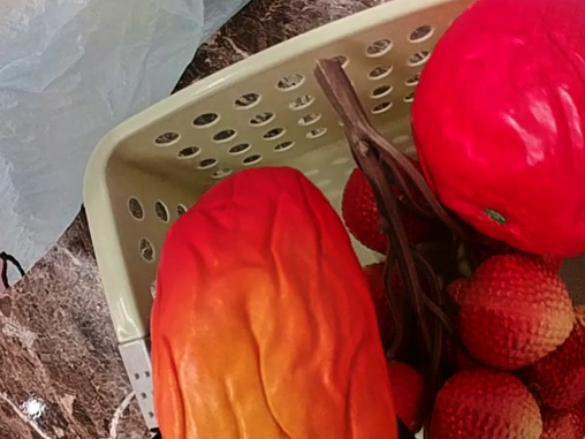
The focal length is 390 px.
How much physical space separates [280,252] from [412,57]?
8.8 centimetres

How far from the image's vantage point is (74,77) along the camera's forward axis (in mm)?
119

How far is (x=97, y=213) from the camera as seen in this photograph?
112 millimetres

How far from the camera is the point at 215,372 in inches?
2.51

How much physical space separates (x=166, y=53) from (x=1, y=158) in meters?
0.08

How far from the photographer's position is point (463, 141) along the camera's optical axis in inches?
3.20

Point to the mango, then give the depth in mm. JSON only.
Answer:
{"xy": [272, 341], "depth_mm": 66}

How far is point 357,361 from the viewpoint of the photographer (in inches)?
2.72

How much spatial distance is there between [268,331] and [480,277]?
0.238 ft

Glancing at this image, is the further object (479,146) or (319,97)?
(319,97)

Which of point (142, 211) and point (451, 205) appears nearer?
point (451, 205)

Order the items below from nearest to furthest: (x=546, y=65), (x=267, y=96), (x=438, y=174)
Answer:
1. (x=546, y=65)
2. (x=438, y=174)
3. (x=267, y=96)

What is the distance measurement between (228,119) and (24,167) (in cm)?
8.0

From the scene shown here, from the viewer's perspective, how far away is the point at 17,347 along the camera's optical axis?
0.22 m

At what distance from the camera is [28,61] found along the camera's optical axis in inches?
4.04

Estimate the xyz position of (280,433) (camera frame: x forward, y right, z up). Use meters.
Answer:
(0.060, -0.002, -0.036)

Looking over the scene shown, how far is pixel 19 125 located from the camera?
11.2 cm

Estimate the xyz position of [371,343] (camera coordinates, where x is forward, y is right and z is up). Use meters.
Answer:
(0.073, 0.015, -0.024)

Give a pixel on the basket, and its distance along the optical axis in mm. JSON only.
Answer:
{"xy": [260, 122], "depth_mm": 133}
